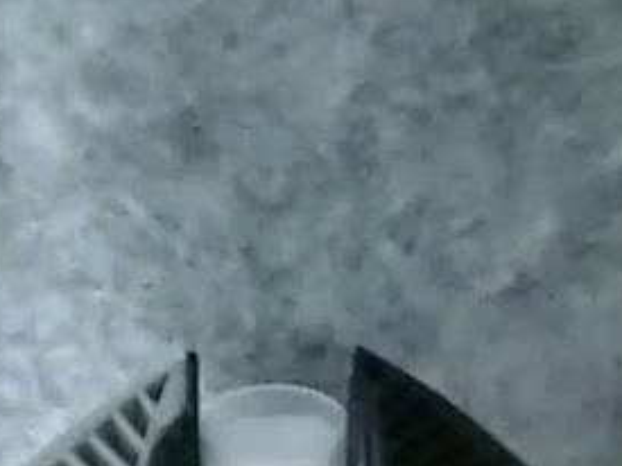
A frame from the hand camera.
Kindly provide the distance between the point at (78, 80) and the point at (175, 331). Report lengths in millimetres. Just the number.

42

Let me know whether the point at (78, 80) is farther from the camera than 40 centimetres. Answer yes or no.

no

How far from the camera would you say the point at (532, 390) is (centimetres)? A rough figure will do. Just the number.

17

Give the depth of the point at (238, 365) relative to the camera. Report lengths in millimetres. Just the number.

167

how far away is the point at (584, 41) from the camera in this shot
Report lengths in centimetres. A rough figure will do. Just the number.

15

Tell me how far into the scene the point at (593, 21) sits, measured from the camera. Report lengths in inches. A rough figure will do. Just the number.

6

